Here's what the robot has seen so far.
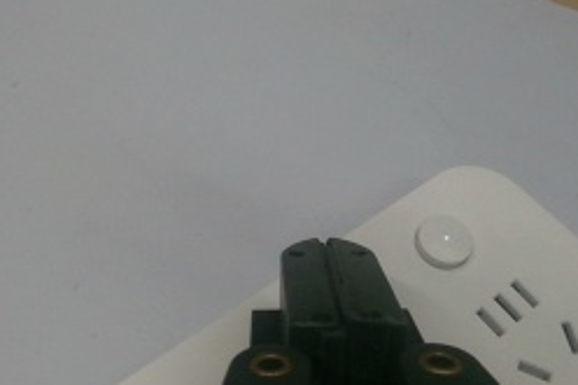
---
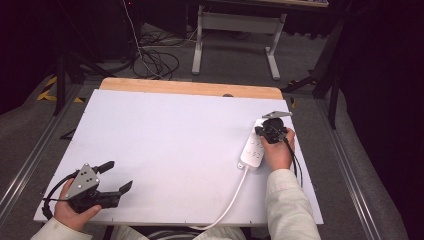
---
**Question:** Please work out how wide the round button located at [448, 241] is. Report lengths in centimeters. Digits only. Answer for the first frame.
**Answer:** 1.4

